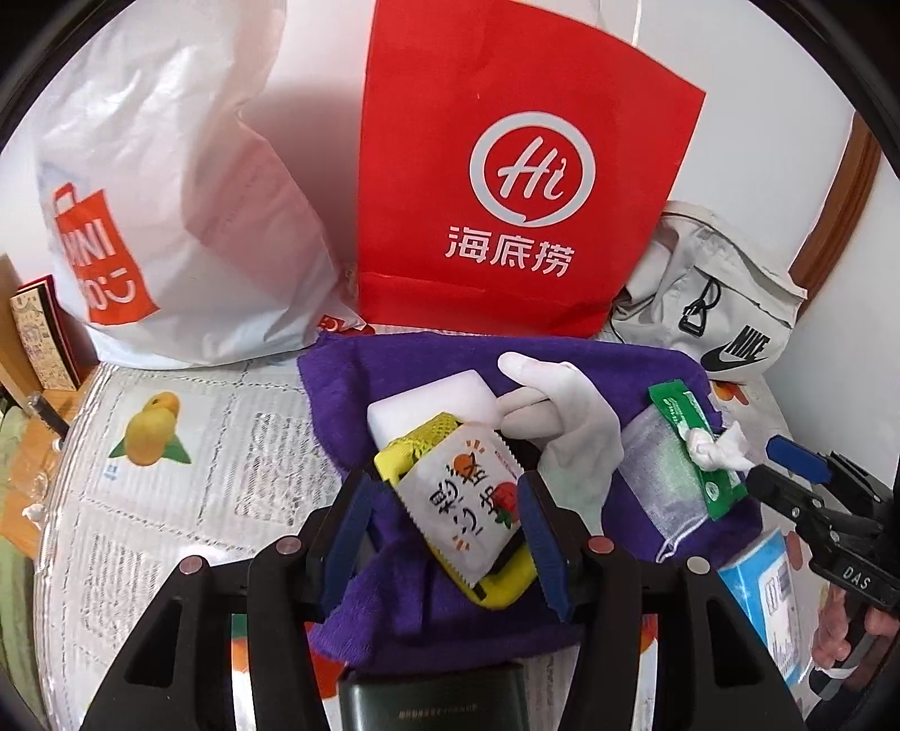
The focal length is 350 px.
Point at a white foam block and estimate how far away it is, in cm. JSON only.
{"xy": [464, 394], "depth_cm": 22.0}
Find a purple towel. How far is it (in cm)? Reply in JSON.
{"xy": [401, 618], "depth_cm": 14.8}
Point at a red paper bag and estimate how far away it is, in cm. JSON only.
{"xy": [526, 143], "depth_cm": 17.1}
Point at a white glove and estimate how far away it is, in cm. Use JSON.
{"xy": [561, 407], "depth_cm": 19.7}
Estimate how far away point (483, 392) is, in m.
0.226
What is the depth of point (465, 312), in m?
0.283
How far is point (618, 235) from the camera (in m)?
0.222
